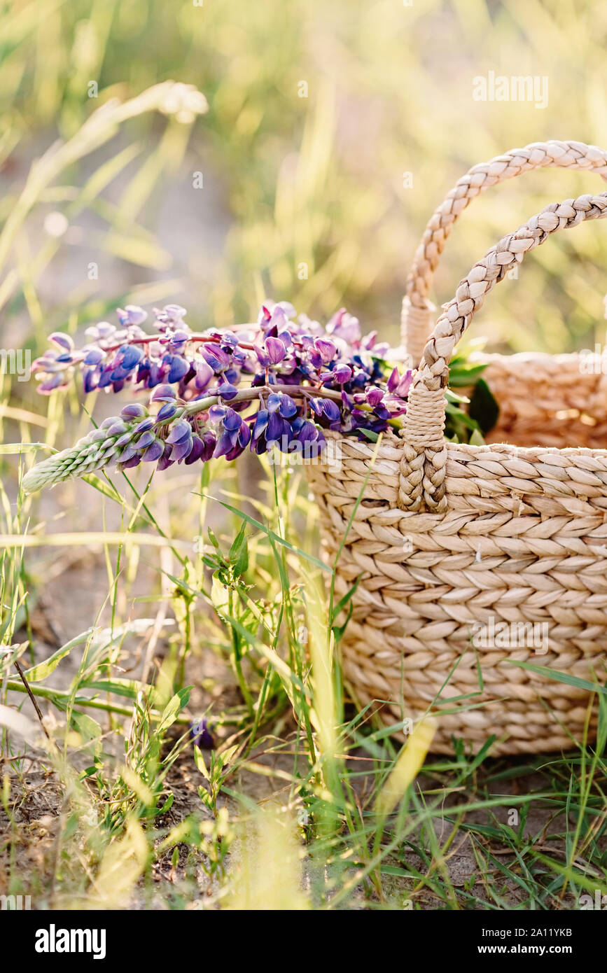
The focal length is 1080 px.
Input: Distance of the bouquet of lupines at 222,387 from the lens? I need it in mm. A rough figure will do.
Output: 669 millimetres
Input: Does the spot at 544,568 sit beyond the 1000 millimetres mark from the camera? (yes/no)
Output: No
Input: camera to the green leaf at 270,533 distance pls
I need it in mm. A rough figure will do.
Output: 661 millimetres
